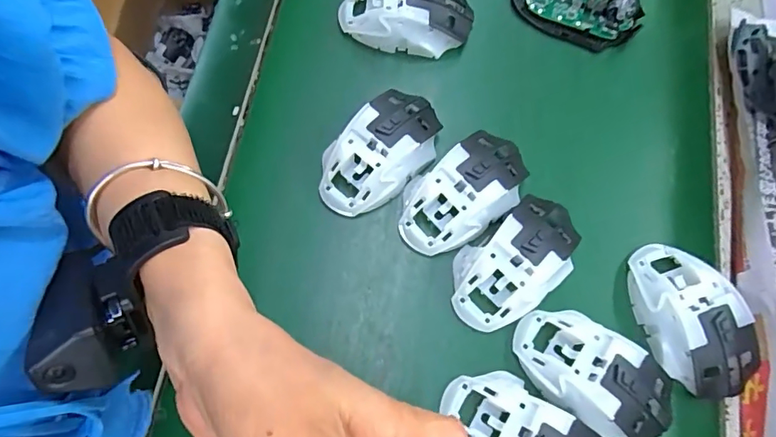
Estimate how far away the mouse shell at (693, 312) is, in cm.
36.2
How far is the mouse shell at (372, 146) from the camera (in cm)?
38.5
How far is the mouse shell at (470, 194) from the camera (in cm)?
37.9
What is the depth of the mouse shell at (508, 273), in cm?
36.3
